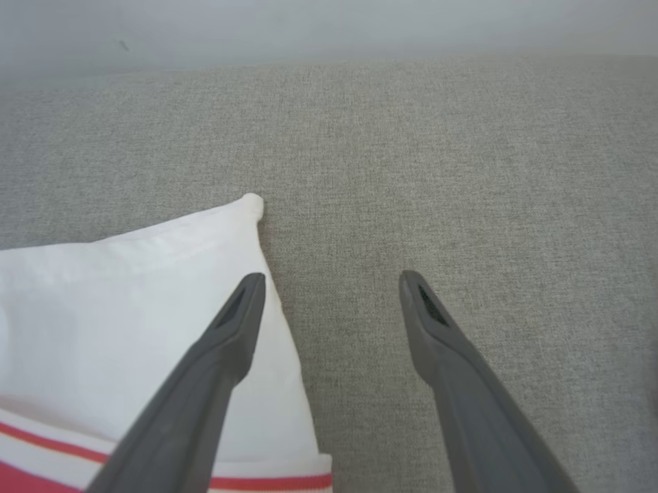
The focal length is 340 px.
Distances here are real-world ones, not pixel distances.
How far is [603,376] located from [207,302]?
0.173 meters

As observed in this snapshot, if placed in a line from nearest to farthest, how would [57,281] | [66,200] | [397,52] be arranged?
[57,281], [66,200], [397,52]

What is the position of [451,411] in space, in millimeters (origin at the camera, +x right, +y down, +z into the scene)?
(25, 34, 66)

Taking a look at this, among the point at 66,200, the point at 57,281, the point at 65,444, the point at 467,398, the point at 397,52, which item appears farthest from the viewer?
the point at 397,52

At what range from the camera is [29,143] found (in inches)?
8.07

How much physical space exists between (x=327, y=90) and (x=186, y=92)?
3.42 inches

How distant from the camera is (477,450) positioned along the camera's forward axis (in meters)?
0.057

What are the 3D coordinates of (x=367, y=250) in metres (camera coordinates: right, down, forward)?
(0.018, 0.002, 0.159)

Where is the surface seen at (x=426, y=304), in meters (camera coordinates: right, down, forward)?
(0.027, 0.016, 0.092)

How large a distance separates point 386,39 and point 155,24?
231mm

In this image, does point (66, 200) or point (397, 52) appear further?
point (397, 52)

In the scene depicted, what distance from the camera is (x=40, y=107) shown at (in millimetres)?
219

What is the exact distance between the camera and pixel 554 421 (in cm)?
12.5

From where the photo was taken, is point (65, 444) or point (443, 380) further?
point (65, 444)

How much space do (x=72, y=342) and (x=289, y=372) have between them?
9.5 cm

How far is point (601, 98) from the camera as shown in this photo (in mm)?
199

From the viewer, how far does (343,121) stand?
0.195 meters

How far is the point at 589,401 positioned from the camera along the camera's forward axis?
0.127 meters

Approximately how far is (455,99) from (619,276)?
0.127m

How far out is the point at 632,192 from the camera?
0.167m

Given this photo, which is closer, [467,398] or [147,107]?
[467,398]

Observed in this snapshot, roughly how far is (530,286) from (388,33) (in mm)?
314

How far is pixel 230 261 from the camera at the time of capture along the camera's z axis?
0.514ft
